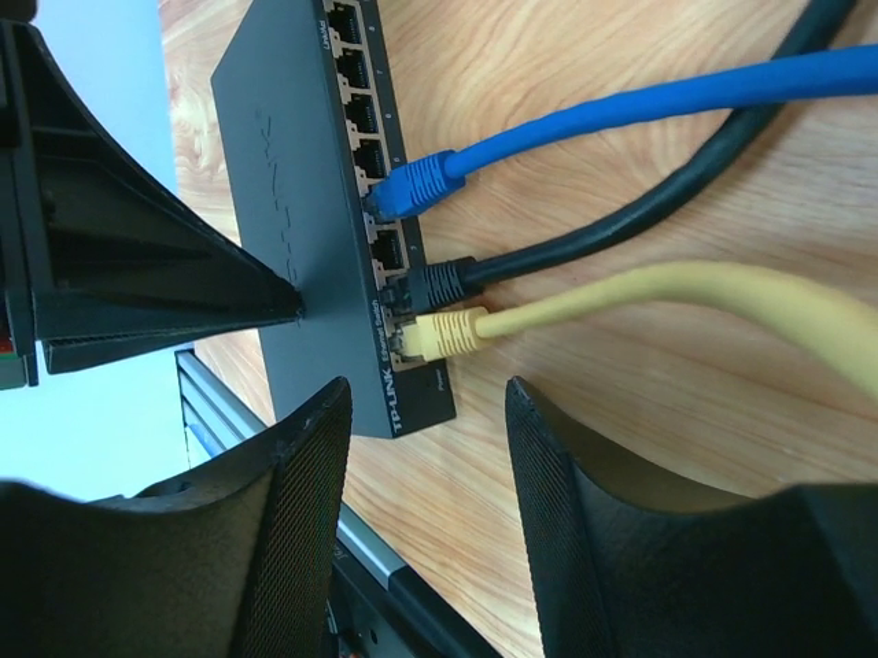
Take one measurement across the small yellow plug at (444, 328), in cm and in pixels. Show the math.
Actual size: about 1.2 cm
Edge pixels: (442, 313), (448, 357)
Apparent size = sqrt((448 - 442)^2 + (357 - 313)^2) = 44 px
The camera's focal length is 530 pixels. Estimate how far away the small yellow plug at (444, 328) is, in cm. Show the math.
Distance = focal length * actual size / apparent size = 530 * 1.2 / 44 = 14.5 cm
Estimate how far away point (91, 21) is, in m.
0.384
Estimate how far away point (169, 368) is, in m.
0.495
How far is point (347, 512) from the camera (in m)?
0.255
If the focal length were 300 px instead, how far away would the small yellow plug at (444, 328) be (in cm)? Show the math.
Distance = focal length * actual size / apparent size = 300 * 1.2 / 44 = 8.2 cm
